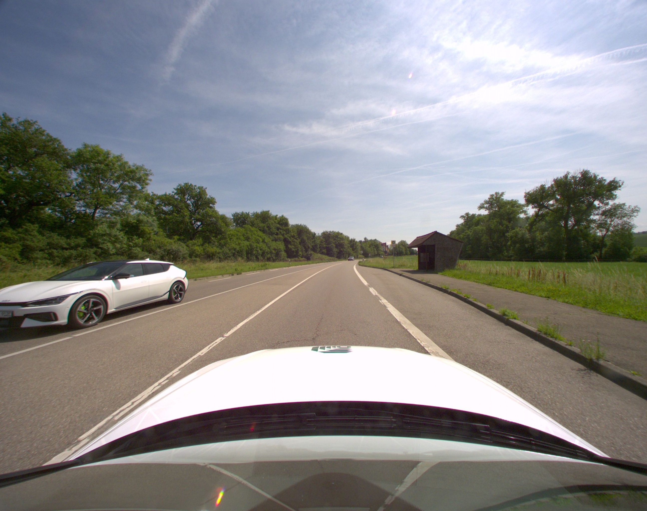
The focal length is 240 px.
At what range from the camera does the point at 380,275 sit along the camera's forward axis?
19.3 metres

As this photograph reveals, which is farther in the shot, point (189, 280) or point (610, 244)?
point (610, 244)

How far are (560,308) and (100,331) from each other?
34.5 feet

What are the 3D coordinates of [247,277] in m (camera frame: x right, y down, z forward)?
(-6.52, 1.89, 19.72)

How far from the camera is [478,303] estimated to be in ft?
22.6

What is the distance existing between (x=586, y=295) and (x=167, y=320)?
37.7ft

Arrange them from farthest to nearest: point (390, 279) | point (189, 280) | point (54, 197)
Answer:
point (54, 197), point (390, 279), point (189, 280)

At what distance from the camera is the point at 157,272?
28.1 feet

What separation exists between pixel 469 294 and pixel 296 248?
57.4m

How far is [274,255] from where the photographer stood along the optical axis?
173 feet

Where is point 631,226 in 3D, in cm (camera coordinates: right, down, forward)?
(9714, -880, 7739)

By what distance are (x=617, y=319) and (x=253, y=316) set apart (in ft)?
26.1

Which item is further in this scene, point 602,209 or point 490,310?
point 602,209

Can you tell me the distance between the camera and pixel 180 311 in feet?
23.6

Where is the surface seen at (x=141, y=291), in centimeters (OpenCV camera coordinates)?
(-541, 106, 702)

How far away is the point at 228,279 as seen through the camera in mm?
18157

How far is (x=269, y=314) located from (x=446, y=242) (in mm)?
16007

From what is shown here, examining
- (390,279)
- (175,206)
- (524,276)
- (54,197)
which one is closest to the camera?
(524,276)

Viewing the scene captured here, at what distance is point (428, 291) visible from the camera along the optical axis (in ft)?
33.1

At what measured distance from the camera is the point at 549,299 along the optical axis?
7376 mm

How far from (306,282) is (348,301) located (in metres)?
6.99

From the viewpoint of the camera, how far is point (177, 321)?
6.07 metres
